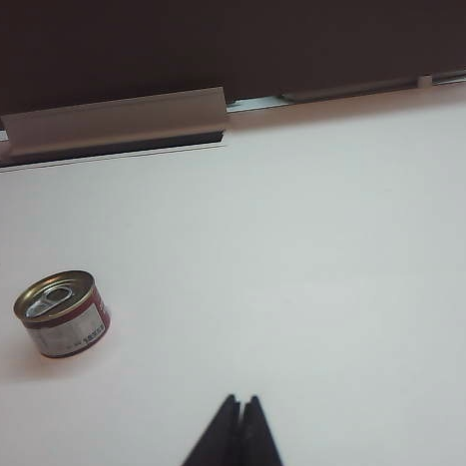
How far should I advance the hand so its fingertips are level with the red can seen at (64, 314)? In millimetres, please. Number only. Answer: 167
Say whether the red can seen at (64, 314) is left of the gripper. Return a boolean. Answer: True
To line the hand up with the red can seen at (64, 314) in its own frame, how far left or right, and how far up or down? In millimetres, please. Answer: left by 142, down by 121
